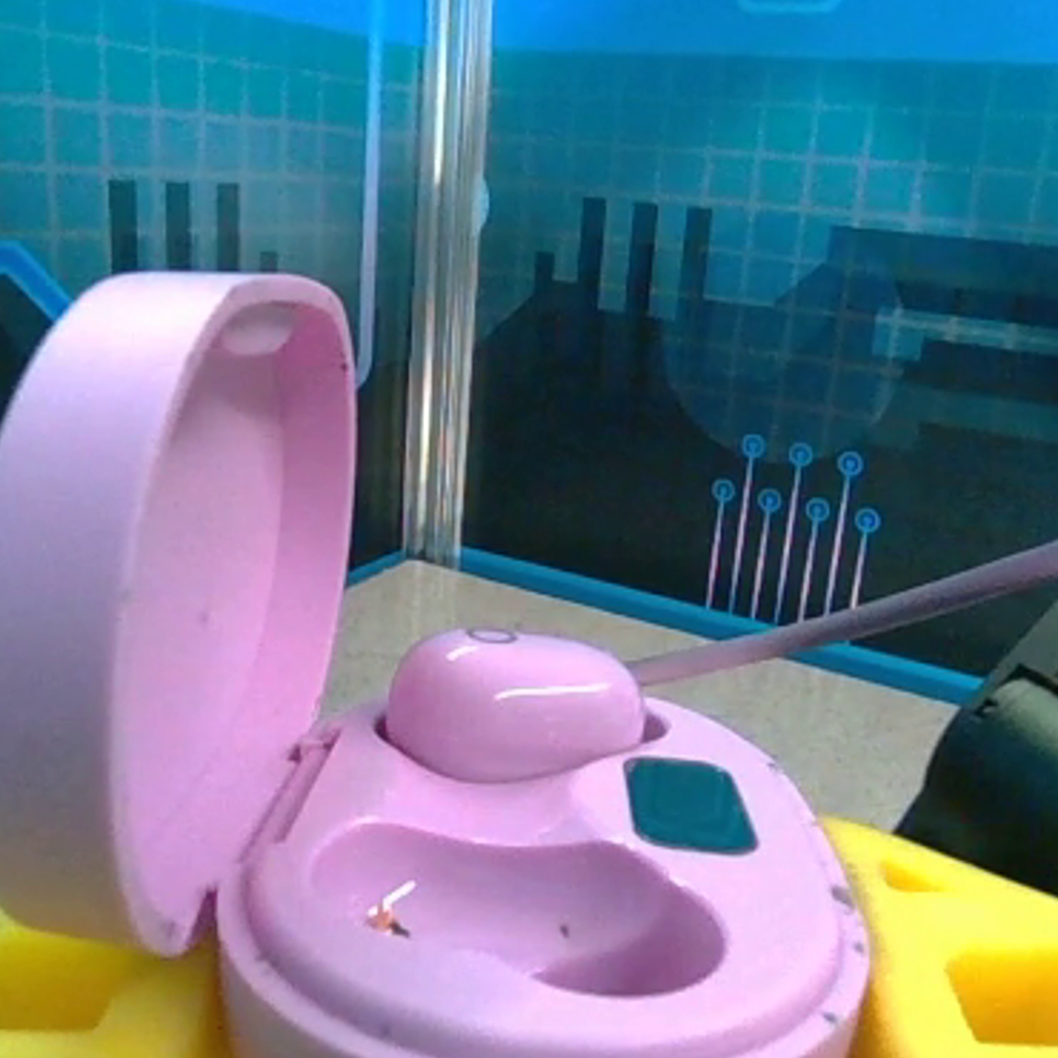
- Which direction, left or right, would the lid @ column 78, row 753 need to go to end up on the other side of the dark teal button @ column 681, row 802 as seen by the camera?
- Right.
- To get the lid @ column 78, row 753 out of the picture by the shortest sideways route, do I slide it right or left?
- Left.
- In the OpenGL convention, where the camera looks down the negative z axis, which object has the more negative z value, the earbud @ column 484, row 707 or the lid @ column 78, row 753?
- The earbud.
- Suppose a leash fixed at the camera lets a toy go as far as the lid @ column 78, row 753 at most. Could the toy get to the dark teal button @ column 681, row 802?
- No.
